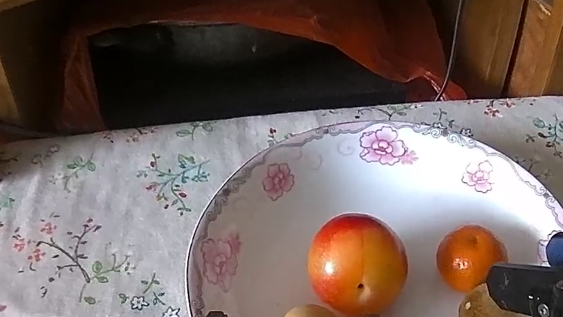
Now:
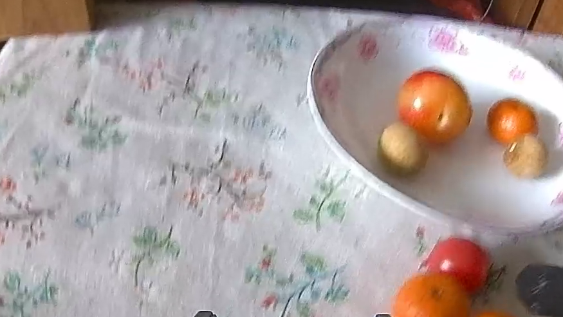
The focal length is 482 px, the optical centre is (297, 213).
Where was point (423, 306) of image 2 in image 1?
out of view
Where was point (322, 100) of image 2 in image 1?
[204, 283]
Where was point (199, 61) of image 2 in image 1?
[92, 216]
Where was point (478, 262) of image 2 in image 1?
out of view
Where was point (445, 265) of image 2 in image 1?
out of view
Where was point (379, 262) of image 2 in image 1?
out of view
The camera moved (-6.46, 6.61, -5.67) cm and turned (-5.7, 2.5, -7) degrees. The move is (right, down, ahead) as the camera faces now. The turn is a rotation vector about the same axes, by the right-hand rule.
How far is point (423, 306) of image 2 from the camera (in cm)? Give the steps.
Same point in image 1: out of view, so can't triangulate
Depth by eye ≈ 19.4 cm
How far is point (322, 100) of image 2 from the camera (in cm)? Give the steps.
Same point in image 1: (204, 283)
Lens distortion: small
Without the rotation = (204, 283) rotated by (5.7, -2.5, 7) degrees = (178, 222)
Shift in x = 178 - 322 = -144 px
Pixels from centre = 178 - 297 = -119 px
Depth = (focal length * move right - pixels from centre * move ahead) / shift = (482 * (-6.46) - (-119) * (-5.67)) / (-144) = (-3113.72 - 674.73) / (-144) = -3788.45 / (-144) = 26.3 cm
